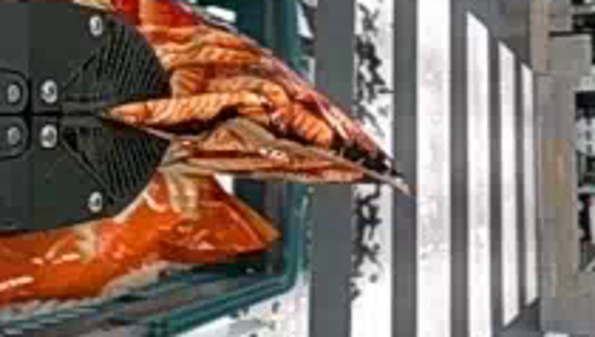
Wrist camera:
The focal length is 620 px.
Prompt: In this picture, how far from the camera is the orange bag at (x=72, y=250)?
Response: approx. 10.9 inches

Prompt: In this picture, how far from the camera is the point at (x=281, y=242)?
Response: approx. 14.5 inches

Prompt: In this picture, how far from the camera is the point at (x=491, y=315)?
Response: approx. 171.7 inches

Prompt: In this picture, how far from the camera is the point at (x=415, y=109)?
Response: approx. 122.1 inches

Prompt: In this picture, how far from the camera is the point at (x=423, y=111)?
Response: approx. 125.3 inches

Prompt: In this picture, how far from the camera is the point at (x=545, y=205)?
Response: approx. 248.5 inches

